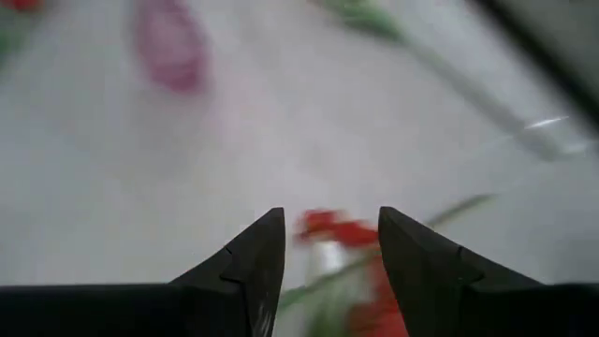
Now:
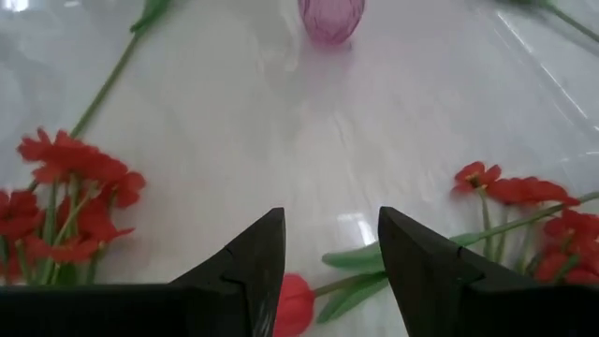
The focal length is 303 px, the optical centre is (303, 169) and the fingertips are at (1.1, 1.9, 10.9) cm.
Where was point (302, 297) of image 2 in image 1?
out of view
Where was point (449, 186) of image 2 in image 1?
[291, 233]
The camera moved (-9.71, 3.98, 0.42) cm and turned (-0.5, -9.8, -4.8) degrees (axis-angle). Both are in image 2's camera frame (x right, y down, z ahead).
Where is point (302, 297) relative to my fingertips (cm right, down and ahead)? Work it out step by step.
Same point in image 1: out of view, so can't triangulate
Estimated depth ~ 17.7 cm
Right of the camera = (x - centre x) * depth / focal length = (302 - 303) * 17.7 / 303 = -0.1 cm
Down from the camera = (y - centre y) * depth / focal length = (297 - 169) * 17.7 / 303 = 7.5 cm
Offset = (right, down, depth) - fingertips = (-0.1, 7.5, 17.7) - (1.1, 1.9, 10.9) = (-1.2, 5.6, 6.8) cm
Between the fingers? no
